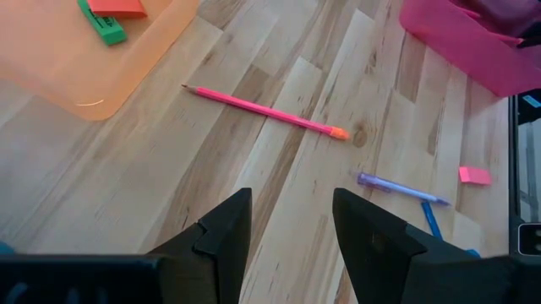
<question>If the pink pencil at <339, 133> and the green eraser at <107, 28> got mixed up and traded places, where would the pink pencil at <339, 133> sit relative to the green eraser at <107, 28> afterward, left or right?</question>
<answer>left</answer>
<question>If someone said the pink pencil at <339, 133> is to the right of the green eraser at <107, 28> in this photo, would they be wrong?</question>
<answer>no</answer>
<question>In a y-up frame laid over the photo, is the y component of the offset vector from the green eraser at <107, 28> toward the pink pencil at <339, 133> positive or negative?</question>
<answer>negative</answer>
